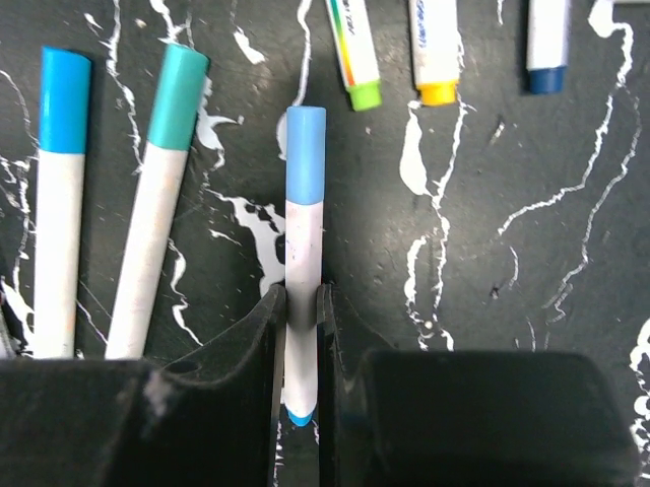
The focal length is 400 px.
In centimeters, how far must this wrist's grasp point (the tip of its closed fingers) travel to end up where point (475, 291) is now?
6.5

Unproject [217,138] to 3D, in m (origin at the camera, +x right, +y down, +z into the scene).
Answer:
(-0.036, -0.036, 0.133)

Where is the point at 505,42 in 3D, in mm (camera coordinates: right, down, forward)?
(56, -64, 123)

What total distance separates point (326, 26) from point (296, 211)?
57 mm

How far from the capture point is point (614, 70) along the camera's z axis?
0.412 ft

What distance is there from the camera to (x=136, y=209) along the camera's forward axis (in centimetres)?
13.3

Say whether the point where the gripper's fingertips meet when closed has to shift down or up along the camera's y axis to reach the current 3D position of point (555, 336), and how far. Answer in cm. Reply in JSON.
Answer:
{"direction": "down", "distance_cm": 1.9}

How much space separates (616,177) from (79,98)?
18.0cm

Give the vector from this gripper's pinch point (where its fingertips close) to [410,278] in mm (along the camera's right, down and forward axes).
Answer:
(40, -5, 1)

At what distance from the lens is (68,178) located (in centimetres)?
13.0

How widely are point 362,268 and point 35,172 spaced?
0.119 m

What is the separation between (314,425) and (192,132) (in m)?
0.130

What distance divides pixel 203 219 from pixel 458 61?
10.0 cm

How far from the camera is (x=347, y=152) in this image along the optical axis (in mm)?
134

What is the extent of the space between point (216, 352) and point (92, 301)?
98mm

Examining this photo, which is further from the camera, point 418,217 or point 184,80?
point 418,217

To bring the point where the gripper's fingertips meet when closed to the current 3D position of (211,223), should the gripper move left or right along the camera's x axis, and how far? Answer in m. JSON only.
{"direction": "left", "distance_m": 0.033}

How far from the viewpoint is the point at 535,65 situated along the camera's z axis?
0.386ft

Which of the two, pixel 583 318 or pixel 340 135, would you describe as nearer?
pixel 340 135

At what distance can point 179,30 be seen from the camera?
12.2cm

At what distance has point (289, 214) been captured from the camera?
0.433 feet

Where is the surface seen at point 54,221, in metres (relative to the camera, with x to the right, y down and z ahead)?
(-0.092, -0.009, 0.134)

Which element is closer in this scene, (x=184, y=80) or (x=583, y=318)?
(x=184, y=80)

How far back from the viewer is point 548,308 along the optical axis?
155 mm

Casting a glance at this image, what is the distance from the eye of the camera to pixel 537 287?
15.2 centimetres
